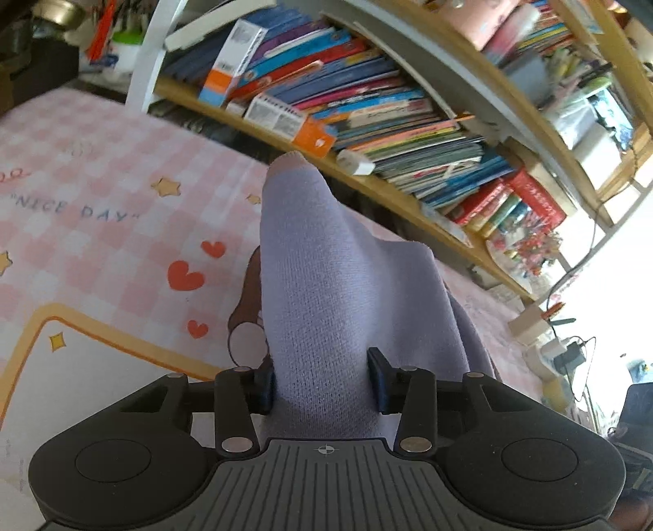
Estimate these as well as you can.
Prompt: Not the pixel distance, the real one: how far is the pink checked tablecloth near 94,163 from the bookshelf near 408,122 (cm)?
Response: Somewhere around 47.9 centimeters.

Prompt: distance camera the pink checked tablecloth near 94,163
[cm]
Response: Depth: 25.0 centimeters.

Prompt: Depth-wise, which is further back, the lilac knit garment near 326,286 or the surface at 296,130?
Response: The surface at 296,130 lies farther out.

